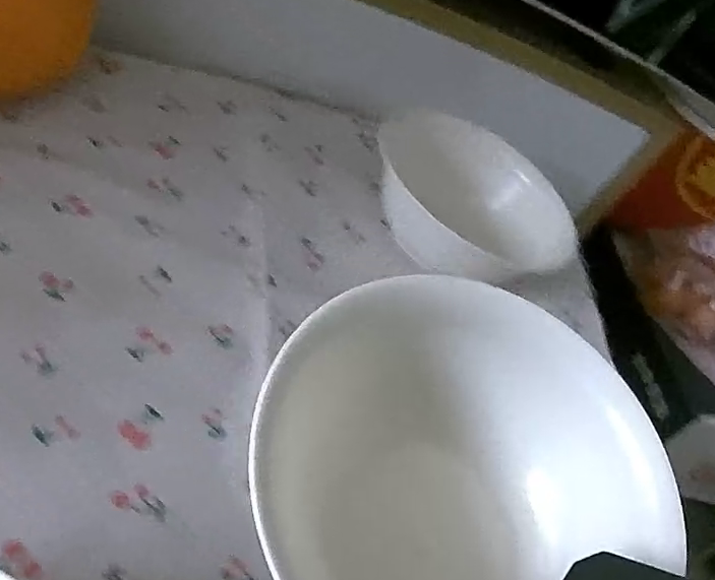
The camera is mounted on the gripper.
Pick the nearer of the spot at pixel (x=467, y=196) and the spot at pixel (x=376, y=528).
The spot at pixel (x=376, y=528).
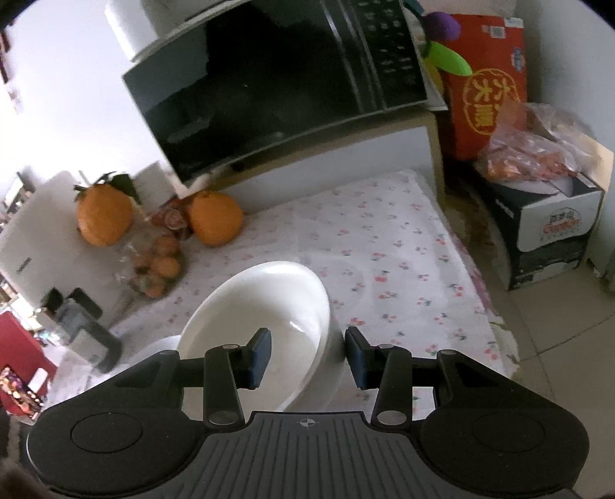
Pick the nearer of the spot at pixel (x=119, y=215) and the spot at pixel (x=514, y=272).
The spot at pixel (x=119, y=215).
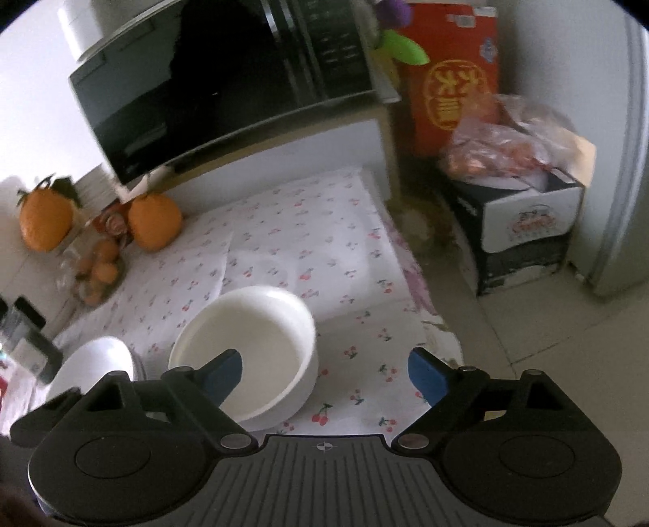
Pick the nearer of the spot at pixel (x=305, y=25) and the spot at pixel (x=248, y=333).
The spot at pixel (x=248, y=333).
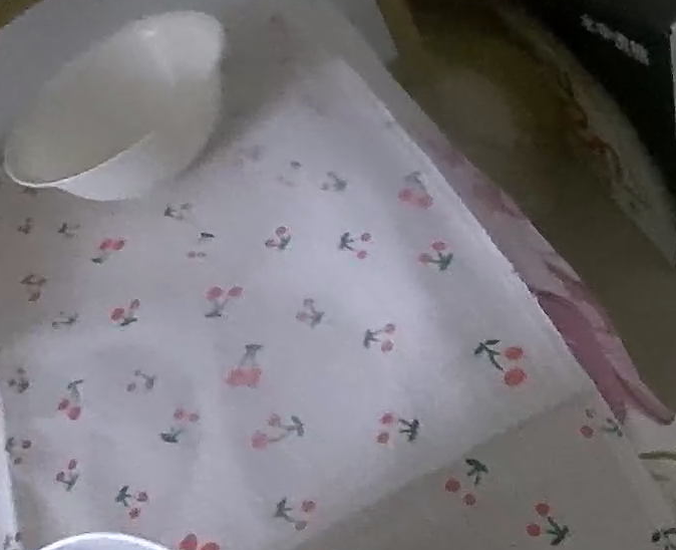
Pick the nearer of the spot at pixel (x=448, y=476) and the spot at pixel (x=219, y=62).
The spot at pixel (x=448, y=476).
